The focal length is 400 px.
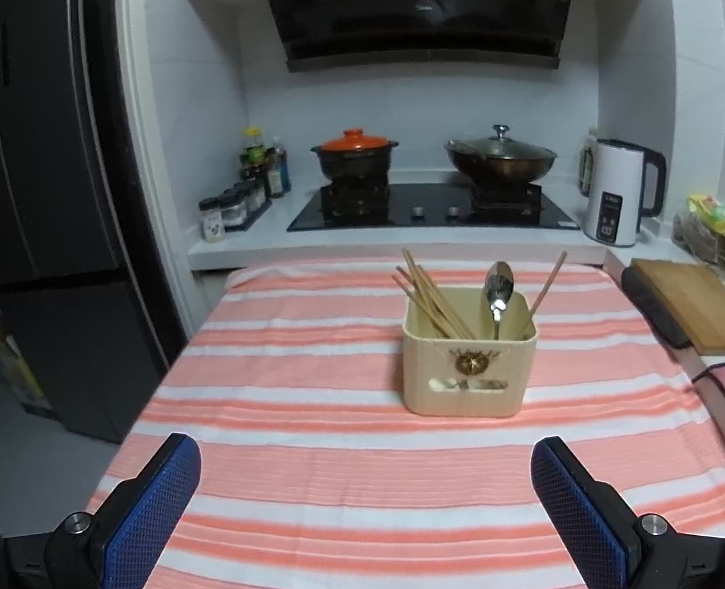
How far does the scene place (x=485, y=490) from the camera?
0.389 m

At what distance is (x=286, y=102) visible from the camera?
129.1cm

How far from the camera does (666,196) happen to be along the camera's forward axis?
80.6 centimetres

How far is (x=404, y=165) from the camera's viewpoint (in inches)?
54.02

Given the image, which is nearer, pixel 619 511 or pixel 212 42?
pixel 619 511

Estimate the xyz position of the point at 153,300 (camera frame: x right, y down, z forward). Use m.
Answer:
(-0.559, 0.008, 0.954)

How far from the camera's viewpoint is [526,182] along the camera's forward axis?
3.272 ft

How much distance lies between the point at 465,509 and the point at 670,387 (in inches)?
15.39

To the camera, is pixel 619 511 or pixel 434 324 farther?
pixel 434 324

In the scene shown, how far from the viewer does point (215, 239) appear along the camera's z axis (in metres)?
0.989

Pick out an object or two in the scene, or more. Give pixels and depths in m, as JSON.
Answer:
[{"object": "cream utensil holder", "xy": [466, 354], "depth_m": 0.441}, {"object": "pink-and-white striped cloth", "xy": [367, 543], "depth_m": 0.348}, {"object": "metal spoon", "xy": [496, 293], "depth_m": 0.515}]

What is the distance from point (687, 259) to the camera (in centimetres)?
74.1

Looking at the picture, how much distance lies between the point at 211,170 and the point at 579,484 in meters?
1.183

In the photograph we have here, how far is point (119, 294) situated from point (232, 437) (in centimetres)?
71.8

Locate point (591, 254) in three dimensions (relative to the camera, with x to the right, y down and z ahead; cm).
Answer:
(54.2, -10.4, 82.6)

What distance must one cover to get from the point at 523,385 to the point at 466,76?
1.136 meters

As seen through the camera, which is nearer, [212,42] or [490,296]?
[490,296]

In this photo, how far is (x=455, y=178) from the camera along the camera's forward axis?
1.337 meters
